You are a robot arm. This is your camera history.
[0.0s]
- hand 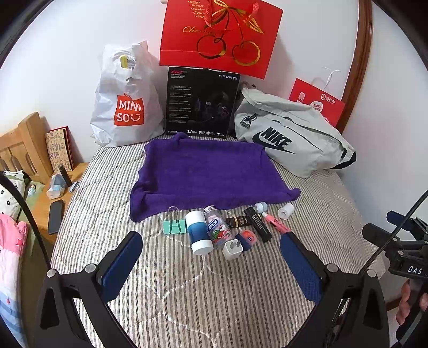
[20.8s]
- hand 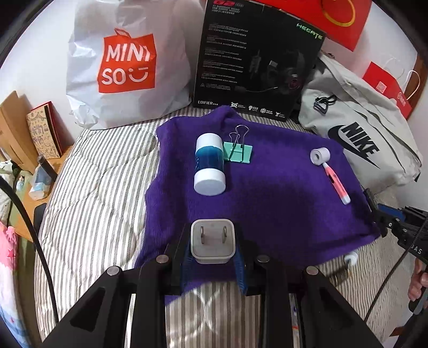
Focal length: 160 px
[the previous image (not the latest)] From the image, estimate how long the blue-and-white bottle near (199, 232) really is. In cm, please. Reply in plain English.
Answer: Estimated 8.2 centimetres.
